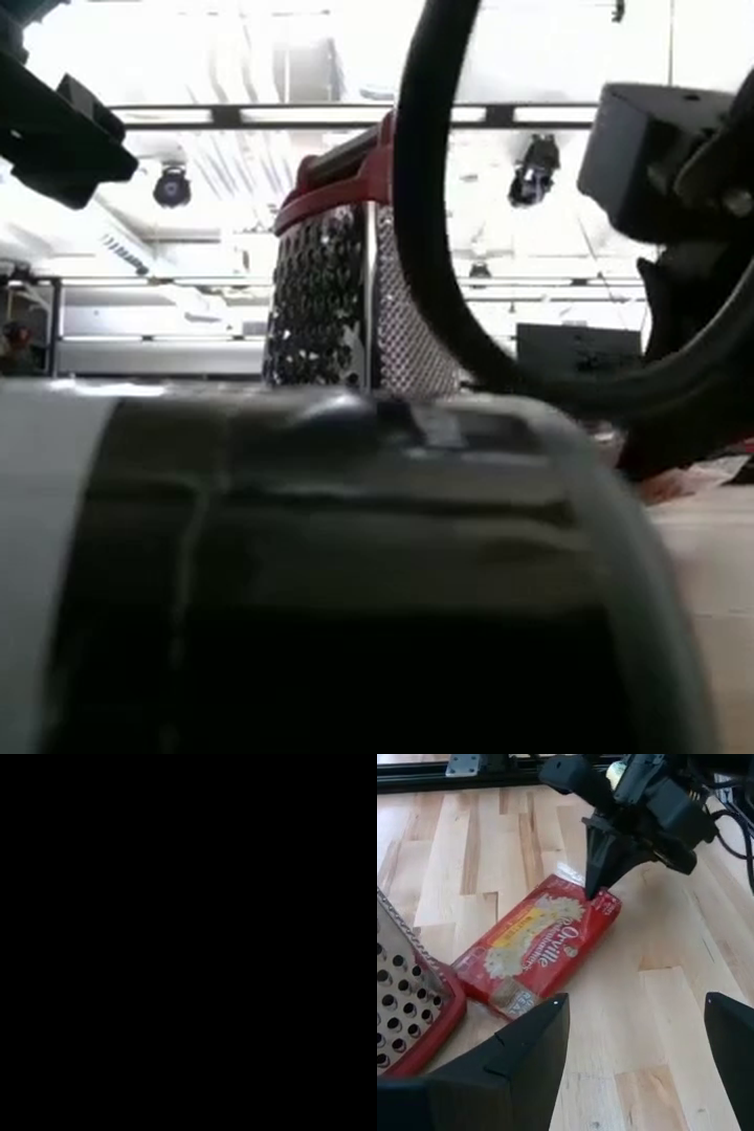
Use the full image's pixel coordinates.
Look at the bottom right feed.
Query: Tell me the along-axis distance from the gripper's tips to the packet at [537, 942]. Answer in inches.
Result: Roughly 7.7 inches ahead of the tips.
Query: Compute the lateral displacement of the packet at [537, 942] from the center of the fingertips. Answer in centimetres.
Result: Estimate: 7.5 centimetres left.
